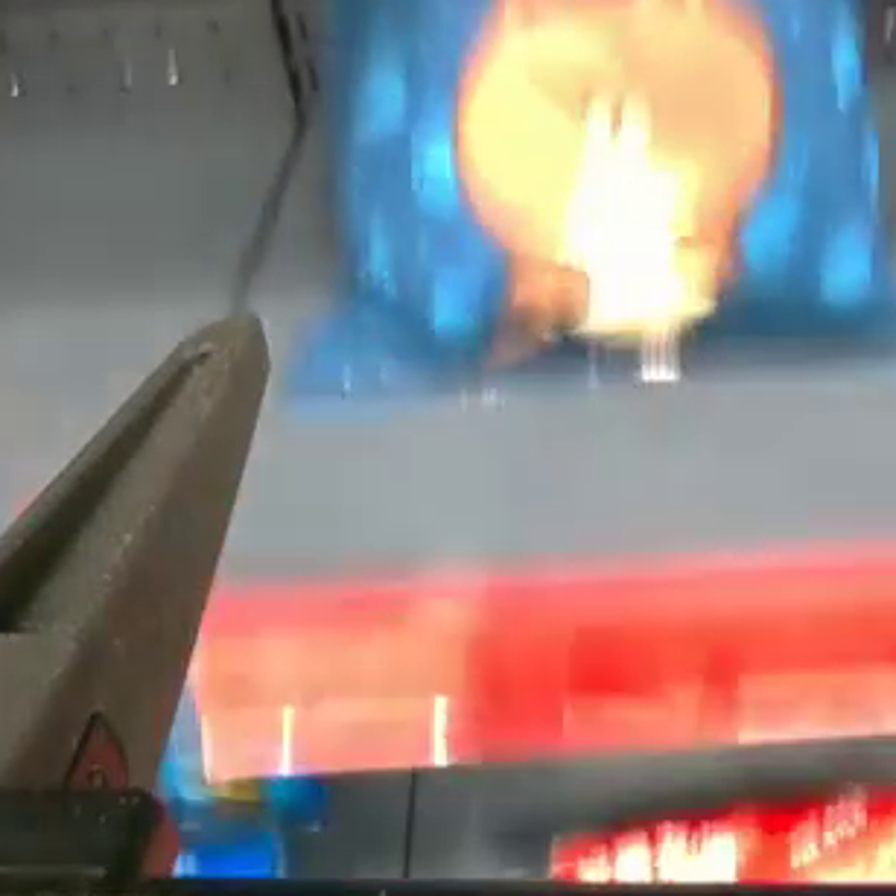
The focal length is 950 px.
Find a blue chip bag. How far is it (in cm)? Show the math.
Position in the image: (605, 141)
Edges: (334, 122), (871, 122)
Span in the image = 871 - 334 = 537 px
Actual span: about 15.4 cm
Distance = focal length * actual span / span in the image = 950 * 15.4 / 537 = 27.2 cm
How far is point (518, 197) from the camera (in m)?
0.254
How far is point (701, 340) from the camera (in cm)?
29.1
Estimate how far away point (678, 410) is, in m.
0.293
